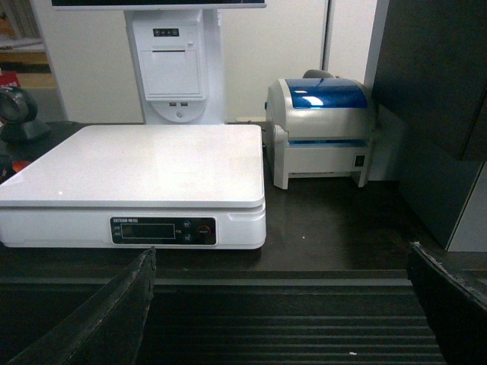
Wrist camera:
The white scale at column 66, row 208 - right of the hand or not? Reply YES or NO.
NO
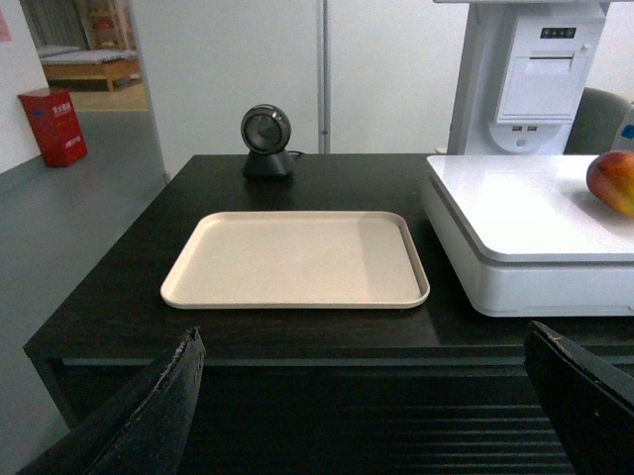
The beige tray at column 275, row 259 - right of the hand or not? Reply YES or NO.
NO
